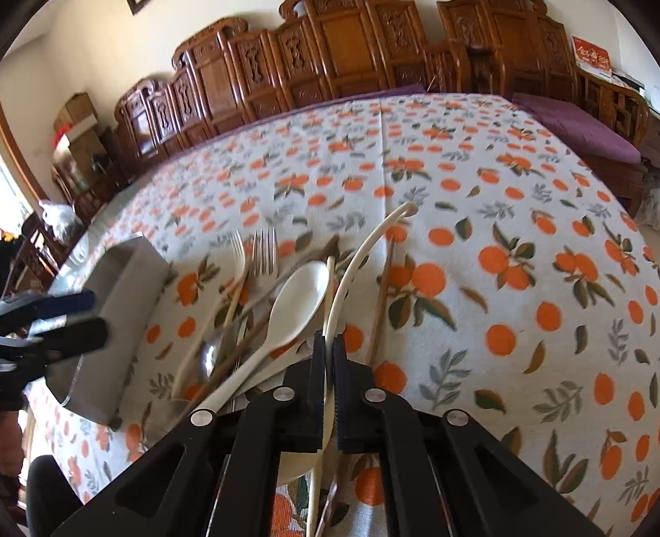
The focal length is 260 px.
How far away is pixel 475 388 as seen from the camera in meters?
0.12

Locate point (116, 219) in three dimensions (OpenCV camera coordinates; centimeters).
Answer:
(-58.9, -14.3, 54.1)

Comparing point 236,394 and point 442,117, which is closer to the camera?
point 236,394

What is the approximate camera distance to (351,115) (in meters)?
0.45

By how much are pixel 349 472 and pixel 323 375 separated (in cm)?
6.7

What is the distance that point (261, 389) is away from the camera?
14.9cm

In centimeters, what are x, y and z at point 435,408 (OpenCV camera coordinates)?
(5.6, 7.3, 11.6)

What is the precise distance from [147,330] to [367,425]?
0.25m

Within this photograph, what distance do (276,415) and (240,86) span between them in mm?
1467

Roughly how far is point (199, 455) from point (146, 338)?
0.22 metres

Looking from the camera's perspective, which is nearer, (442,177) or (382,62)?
(442,177)

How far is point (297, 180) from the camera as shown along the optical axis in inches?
12.40

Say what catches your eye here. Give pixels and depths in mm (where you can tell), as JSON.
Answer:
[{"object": "tablecloth", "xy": [522, 263], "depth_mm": 155}, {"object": "purple-cushioned bench", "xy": [578, 127]}]

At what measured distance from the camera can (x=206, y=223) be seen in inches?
12.33

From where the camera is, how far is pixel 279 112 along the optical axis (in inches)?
44.26

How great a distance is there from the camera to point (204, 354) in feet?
0.59

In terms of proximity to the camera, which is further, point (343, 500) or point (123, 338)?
point (123, 338)

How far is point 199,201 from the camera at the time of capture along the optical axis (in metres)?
0.37
